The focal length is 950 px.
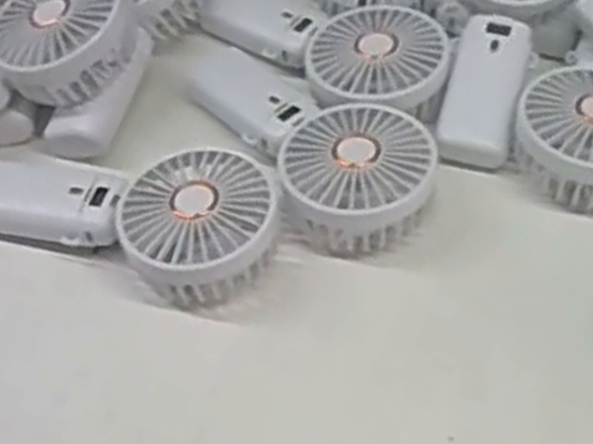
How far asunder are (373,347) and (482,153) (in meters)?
0.144

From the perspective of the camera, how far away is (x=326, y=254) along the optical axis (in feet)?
1.773

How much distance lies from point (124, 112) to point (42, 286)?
5.13 inches

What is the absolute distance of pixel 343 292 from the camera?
1.727 feet

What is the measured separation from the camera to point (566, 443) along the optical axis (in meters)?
0.464

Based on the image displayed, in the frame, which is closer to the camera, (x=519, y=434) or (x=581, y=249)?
(x=519, y=434)

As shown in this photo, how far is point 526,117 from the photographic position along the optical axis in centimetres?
54.8

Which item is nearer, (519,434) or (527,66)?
(519,434)

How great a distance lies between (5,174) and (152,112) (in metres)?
0.104

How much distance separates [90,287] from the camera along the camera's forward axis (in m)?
0.534

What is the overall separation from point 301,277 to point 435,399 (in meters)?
0.102

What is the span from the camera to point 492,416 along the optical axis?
1.566 feet

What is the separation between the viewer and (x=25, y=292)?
53.2 centimetres

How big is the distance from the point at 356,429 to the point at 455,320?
83 millimetres

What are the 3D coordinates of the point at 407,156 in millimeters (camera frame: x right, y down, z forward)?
(61, -37, 528)

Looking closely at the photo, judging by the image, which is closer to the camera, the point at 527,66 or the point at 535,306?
the point at 535,306

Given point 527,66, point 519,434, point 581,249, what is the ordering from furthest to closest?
1. point 527,66
2. point 581,249
3. point 519,434

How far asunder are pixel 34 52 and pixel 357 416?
0.279 metres

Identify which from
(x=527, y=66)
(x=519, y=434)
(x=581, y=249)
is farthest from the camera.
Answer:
(x=527, y=66)

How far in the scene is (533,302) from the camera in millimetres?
515

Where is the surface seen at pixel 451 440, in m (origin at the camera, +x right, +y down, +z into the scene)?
(0.076, 0.107, 0.470)

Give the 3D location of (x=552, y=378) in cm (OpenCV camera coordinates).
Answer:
(13.0, 7.9, 48.7)

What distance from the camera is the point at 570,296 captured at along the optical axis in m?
0.515
